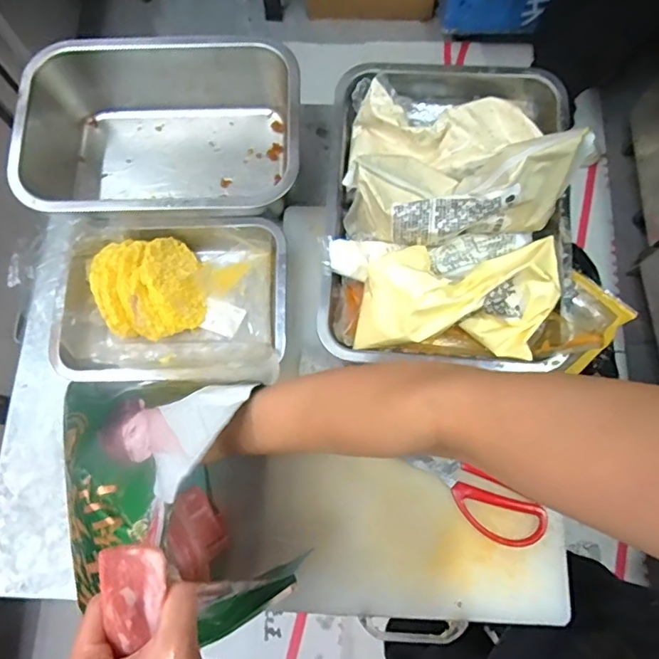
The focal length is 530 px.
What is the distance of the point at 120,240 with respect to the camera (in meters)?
0.603

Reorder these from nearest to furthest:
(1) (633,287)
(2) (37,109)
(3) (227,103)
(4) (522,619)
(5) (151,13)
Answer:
(4) (522,619)
(2) (37,109)
(3) (227,103)
(1) (633,287)
(5) (151,13)

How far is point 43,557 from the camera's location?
555mm

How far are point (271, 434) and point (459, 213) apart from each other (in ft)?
0.936

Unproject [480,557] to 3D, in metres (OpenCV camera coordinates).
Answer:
(0.149, 0.225, 0.524)

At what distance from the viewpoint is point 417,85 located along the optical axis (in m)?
0.640

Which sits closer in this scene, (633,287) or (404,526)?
(404,526)

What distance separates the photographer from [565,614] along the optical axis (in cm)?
51.3

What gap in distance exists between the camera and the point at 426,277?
0.512 m

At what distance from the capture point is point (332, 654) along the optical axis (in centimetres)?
118.0

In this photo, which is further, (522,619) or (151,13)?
(151,13)

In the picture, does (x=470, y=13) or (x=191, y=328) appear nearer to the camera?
(x=191, y=328)

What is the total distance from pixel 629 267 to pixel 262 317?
1238 millimetres

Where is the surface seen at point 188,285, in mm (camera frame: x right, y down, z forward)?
(-160, -50, 602)

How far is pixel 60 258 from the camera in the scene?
57.8 centimetres

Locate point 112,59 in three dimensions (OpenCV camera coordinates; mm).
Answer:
(-252, -314, 616)

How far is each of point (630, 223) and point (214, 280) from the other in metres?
1.280

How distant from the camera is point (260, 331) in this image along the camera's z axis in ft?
1.908

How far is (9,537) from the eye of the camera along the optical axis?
557 millimetres

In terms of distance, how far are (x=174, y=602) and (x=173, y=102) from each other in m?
0.580

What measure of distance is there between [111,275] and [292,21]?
1.348m

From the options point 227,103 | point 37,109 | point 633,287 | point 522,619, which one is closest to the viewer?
point 522,619

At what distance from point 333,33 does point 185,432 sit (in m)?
1.587
